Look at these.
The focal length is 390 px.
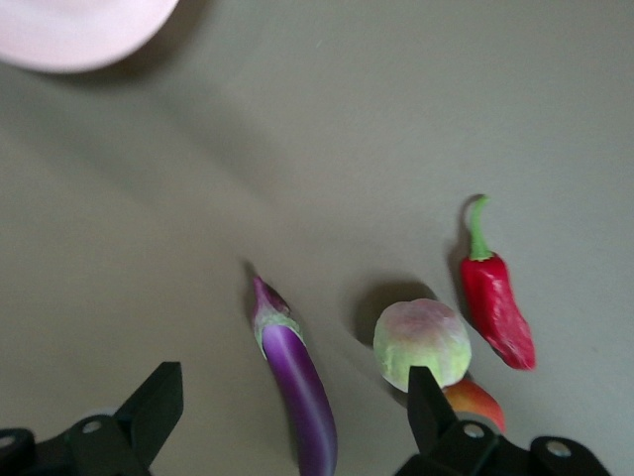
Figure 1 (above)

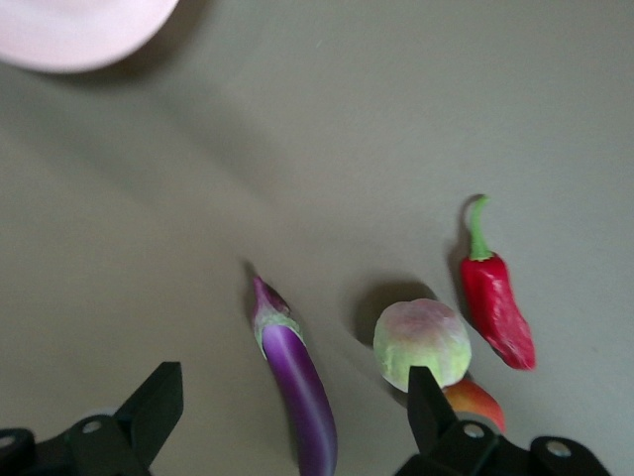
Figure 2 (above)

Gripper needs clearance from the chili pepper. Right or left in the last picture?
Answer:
Left
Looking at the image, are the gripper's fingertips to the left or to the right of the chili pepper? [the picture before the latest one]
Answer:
Left
